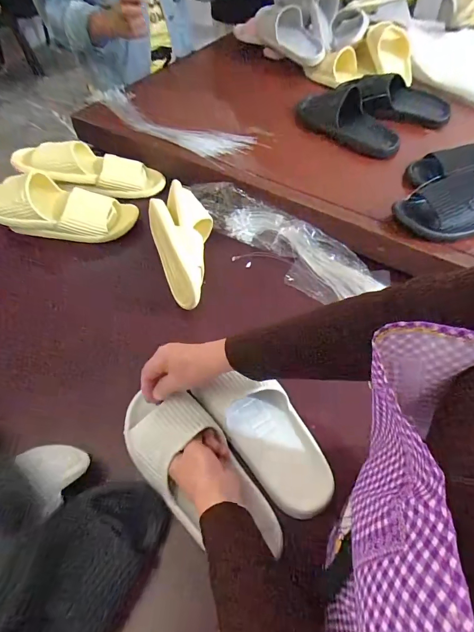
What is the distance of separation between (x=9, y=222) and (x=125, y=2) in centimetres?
52.5

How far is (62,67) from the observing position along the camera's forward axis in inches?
88.23

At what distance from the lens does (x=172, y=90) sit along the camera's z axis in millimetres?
1049

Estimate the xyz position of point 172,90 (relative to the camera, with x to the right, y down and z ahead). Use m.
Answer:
(-0.189, -0.662, 1.046)

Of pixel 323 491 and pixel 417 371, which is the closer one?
pixel 417 371

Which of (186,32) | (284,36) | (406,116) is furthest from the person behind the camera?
(186,32)

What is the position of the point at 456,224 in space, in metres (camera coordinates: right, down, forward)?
(0.392, -0.164, 0.638)

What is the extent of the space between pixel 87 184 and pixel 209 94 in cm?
51.1

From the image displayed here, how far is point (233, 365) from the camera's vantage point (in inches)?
16.71

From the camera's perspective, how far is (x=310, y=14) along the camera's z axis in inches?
43.11

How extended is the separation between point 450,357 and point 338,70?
1062mm

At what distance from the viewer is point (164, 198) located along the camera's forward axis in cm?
79.7

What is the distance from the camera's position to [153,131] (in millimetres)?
816

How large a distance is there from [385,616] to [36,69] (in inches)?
115.81

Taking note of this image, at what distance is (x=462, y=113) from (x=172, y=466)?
1.017m

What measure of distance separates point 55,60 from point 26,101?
1.070 feet

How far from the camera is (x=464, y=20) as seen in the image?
1.270m

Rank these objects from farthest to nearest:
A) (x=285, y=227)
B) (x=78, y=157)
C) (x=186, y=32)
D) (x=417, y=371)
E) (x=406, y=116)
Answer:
1. (x=186, y=32)
2. (x=406, y=116)
3. (x=78, y=157)
4. (x=285, y=227)
5. (x=417, y=371)

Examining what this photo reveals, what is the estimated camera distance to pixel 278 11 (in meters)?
0.945

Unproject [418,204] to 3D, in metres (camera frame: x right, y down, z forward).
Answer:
(0.336, -0.207, 0.663)

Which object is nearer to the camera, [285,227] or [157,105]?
[285,227]

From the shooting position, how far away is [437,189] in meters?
0.670

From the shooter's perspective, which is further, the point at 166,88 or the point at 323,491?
the point at 166,88
